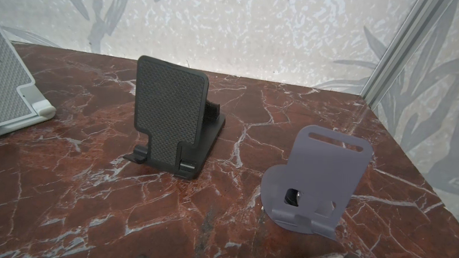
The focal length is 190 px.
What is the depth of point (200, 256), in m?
0.17
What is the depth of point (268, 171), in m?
0.24
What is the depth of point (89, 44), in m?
0.39
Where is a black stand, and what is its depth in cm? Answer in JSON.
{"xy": [172, 121], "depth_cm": 18.6}
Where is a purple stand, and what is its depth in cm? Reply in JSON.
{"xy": [319, 180], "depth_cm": 16.0}
